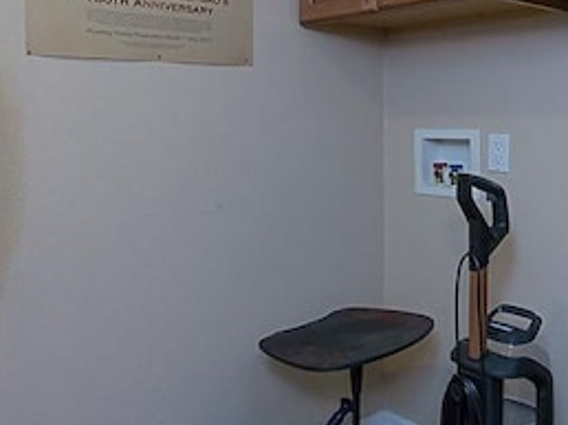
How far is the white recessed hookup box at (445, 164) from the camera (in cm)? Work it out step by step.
Edge pixels: (414, 161), (479, 161)
Physical size: about 21.4 cm
Size in pixels = 479 - 414 = 65 px
Focal length: about 640 px
Depth = focal length * physical size / size in pixels = 640 * 21.4 / 65 = 210.7 cm
